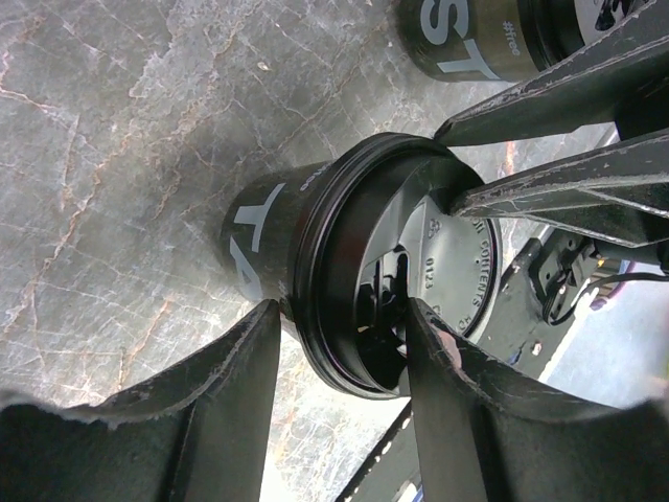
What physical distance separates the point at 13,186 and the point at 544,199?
0.181 metres

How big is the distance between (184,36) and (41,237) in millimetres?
98

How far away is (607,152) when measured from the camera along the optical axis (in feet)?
0.402

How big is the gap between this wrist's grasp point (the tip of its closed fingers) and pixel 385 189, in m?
0.045

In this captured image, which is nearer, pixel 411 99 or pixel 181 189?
pixel 181 189

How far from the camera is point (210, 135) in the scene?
200mm

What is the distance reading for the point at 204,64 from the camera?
19.3 centimetres

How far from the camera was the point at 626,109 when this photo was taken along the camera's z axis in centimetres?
15.4

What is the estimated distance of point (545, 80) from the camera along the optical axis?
131mm

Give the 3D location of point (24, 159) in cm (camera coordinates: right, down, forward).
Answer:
(-11.1, -3.3, 16.3)

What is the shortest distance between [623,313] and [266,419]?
0.507 meters

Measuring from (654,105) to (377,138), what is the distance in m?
0.101

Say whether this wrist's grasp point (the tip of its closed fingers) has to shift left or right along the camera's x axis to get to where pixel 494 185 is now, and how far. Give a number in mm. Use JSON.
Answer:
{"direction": "right", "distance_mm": 48}

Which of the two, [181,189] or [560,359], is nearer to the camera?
[181,189]

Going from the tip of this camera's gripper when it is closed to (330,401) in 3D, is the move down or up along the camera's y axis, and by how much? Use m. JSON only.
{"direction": "down", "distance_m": 0.070}

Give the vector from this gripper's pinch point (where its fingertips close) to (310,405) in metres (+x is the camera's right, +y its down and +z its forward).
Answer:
(-0.015, 0.069, 0.109)

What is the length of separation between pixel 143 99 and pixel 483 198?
13.7 centimetres

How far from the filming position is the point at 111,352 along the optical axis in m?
0.191

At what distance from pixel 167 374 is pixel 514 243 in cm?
31.7

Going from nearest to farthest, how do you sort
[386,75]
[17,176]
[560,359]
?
1. [17,176]
2. [386,75]
3. [560,359]

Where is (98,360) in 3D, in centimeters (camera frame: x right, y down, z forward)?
(-9.8, 4.5, 18.9)

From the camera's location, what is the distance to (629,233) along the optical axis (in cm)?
16.0

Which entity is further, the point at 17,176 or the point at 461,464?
the point at 17,176

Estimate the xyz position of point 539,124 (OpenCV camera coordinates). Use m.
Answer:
(0.070, -0.043, 0.151)

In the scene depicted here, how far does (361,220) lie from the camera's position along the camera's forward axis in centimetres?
12.3

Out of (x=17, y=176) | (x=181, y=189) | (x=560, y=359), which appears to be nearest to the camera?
(x=17, y=176)

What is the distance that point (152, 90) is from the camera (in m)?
0.183
